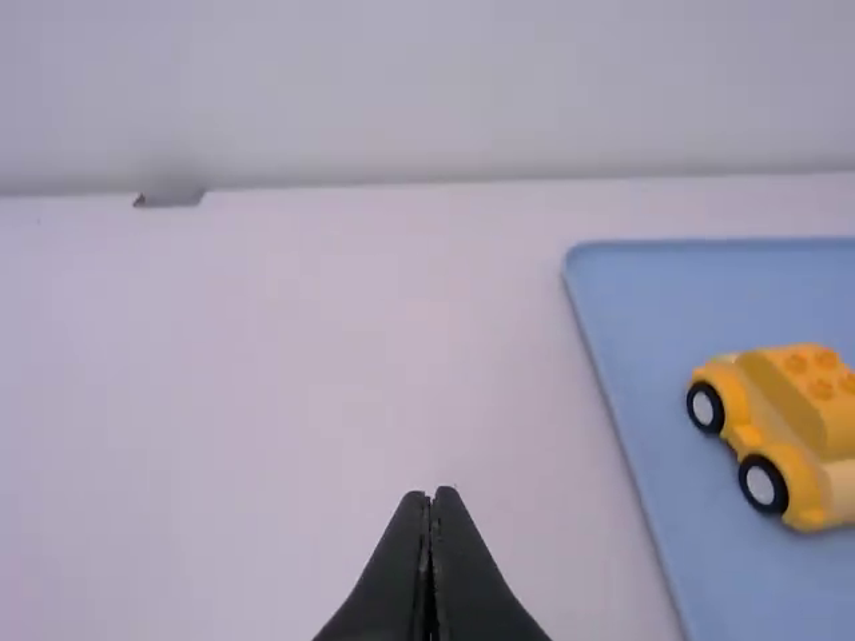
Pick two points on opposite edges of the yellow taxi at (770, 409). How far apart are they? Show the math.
Physical size ≈ 7.7 cm
Endpoints: (770, 349), (770, 513)
Apparent size = 513 − 349 = 164 px
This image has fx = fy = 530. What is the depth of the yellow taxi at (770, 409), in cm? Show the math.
Distance from the camera = focal length × physical size ÷ apparent size = 530 × 7.7 ÷ 164 = 24.9 cm
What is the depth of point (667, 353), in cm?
33.6
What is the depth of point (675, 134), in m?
0.528
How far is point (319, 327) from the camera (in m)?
0.365
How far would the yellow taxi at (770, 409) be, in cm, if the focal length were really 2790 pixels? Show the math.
Distance from the camera = focal length × physical size ÷ apparent size = 2790 × 7.7 ÷ 164 = 131.0 cm
